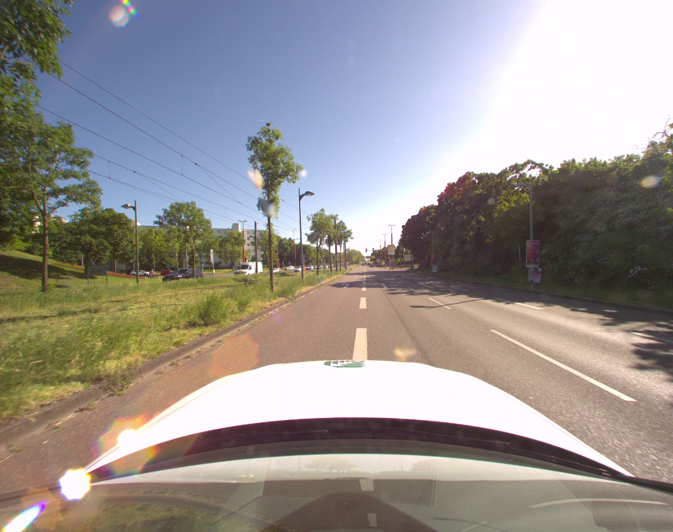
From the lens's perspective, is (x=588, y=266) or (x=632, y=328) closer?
(x=632, y=328)

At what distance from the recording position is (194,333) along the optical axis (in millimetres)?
5068

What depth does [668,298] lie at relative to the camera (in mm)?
8523

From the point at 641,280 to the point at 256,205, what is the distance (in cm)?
1719

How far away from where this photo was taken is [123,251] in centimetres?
3073

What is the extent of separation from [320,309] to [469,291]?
31.3ft

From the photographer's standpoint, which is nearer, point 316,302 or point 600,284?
point 316,302

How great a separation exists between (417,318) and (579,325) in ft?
12.5

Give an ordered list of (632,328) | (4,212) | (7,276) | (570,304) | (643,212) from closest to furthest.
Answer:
(632,328), (570,304), (643,212), (7,276), (4,212)

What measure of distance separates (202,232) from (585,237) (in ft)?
100.0

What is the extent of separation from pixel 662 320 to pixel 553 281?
1041 cm

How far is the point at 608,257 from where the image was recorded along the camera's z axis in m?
12.3

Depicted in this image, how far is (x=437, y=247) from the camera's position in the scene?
138 feet

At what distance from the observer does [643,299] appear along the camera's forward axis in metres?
9.05

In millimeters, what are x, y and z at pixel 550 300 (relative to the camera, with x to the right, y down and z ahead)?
(8627, 1468, 10395)

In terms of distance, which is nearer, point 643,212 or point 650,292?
point 650,292

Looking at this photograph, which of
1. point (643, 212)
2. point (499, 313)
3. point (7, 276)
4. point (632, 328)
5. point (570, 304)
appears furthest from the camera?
point (7, 276)

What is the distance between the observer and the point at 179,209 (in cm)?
2178

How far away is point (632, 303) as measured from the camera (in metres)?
8.61

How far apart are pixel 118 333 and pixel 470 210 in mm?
28696

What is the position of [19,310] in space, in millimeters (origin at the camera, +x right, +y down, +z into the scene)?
(-11341, 1580, 8873)

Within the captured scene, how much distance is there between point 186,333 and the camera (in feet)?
16.3

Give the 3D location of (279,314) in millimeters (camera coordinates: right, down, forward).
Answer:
(-1913, 1547, 7843)
